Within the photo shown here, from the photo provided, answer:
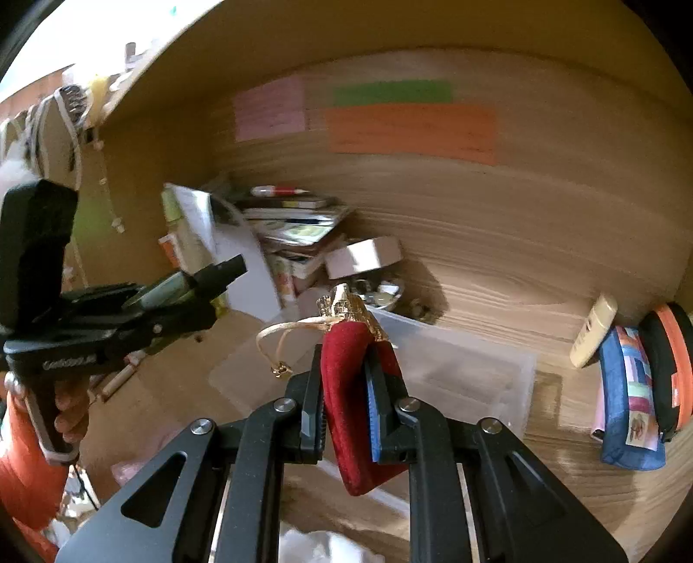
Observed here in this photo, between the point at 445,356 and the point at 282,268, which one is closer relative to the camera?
the point at 445,356

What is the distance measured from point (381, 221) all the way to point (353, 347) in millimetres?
264

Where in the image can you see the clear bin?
(454,364)

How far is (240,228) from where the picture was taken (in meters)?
0.28

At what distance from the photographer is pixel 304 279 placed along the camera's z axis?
0.32 meters

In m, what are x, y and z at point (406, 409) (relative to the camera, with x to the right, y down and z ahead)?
(0.019, 0.037, 0.075)

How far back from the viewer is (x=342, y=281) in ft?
1.08

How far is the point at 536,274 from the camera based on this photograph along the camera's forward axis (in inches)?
10.22

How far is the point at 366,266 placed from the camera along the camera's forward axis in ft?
0.97

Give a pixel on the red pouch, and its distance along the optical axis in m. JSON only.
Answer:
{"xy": [346, 389], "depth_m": 0.089}

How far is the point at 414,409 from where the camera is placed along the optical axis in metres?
0.07

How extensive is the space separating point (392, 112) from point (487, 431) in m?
0.30

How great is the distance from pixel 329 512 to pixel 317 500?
16 millimetres

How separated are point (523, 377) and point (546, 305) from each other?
149mm

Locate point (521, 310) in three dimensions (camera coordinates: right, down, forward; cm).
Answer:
(23.3, 3.0, 29.3)

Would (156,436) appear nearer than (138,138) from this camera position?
Yes

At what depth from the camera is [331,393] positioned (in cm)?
8.6

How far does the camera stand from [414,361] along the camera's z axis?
0.28 metres
